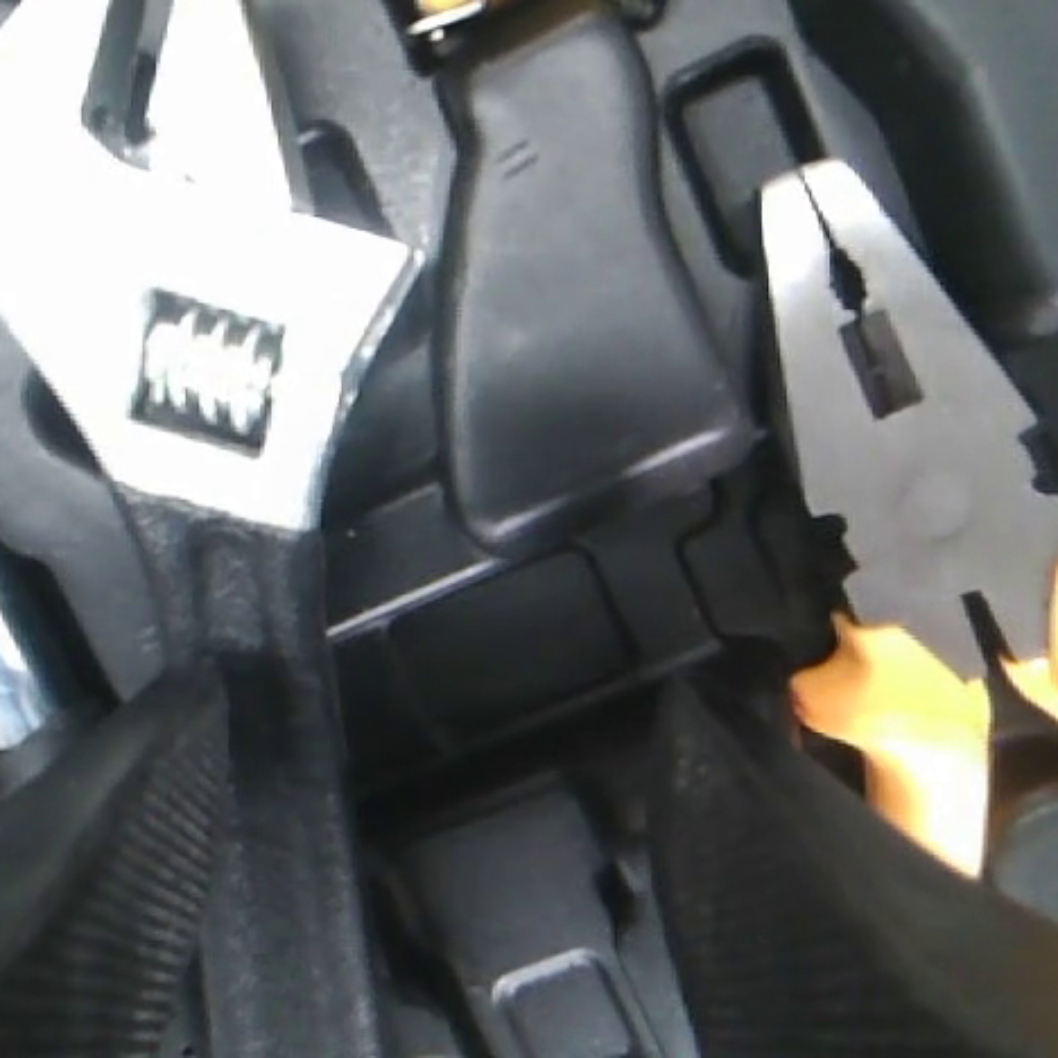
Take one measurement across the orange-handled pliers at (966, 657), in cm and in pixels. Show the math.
Physical size ~ 6.6 cm
Opposite edges: (941, 289), (981, 862)
Apparent size = sqrt((981 - 941)**2 + (862 - 289)**2) = 574 px
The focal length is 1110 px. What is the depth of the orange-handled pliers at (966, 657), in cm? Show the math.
Distance from the camera = focal length * physical size / apparent size = 1110 * 6.6 / 574 = 12.8 cm
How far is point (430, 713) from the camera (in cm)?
14.7
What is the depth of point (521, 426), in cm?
12.2
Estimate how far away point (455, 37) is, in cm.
12.0
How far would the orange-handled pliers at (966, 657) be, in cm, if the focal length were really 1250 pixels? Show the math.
Distance from the camera = focal length * physical size / apparent size = 1250 * 6.6 / 574 = 14.4 cm
